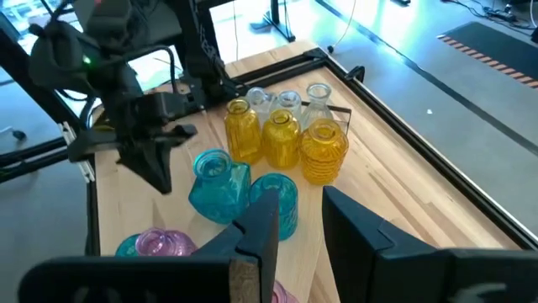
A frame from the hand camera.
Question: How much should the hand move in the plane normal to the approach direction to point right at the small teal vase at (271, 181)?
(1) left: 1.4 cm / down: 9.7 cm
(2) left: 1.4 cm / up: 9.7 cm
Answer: (1)

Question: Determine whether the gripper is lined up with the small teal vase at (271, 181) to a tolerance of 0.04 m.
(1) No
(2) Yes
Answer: (1)

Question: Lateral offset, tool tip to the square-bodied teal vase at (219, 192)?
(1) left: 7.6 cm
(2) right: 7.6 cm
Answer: (1)

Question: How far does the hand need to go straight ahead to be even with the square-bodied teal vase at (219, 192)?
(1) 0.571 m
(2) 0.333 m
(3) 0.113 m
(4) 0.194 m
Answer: (4)

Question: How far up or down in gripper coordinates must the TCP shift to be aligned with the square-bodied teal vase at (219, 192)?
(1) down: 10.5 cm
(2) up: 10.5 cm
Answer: (1)

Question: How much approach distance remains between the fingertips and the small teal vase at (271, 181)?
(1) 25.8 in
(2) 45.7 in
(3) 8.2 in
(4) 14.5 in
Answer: (3)

